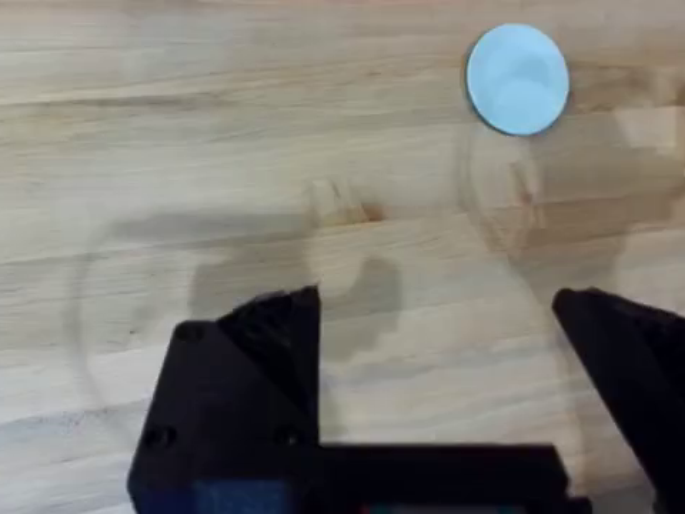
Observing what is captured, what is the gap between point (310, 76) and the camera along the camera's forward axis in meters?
0.507

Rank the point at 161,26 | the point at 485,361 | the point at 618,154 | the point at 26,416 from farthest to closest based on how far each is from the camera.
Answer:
1. the point at 618,154
2. the point at 485,361
3. the point at 161,26
4. the point at 26,416

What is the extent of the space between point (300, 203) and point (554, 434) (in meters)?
0.363

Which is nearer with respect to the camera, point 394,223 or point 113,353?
point 113,353

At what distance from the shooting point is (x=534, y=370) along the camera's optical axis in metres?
0.557

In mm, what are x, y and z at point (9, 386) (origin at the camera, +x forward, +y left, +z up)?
(441, 292, -113)

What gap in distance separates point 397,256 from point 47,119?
1.138ft

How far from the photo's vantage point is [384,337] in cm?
52.0

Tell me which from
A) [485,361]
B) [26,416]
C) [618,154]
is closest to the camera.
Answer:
[26,416]

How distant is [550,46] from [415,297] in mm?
299

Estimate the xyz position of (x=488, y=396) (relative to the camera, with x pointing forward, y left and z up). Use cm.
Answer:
(54.5, -15.1, -14.4)

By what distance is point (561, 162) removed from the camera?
1.864 ft

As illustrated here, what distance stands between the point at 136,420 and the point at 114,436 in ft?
0.076

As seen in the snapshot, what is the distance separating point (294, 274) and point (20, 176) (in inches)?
10.17

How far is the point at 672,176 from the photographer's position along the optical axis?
23.59 inches

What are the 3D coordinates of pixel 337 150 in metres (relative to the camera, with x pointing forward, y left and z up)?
(0.512, 0.005, 0.104)

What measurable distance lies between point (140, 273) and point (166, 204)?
6.7 cm

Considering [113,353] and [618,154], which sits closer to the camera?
[113,353]

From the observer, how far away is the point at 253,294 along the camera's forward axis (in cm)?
49.0

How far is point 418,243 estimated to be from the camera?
0.530m

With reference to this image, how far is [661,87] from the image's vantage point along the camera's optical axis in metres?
0.597

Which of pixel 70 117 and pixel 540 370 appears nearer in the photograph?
pixel 70 117

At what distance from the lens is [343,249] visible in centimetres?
51.2
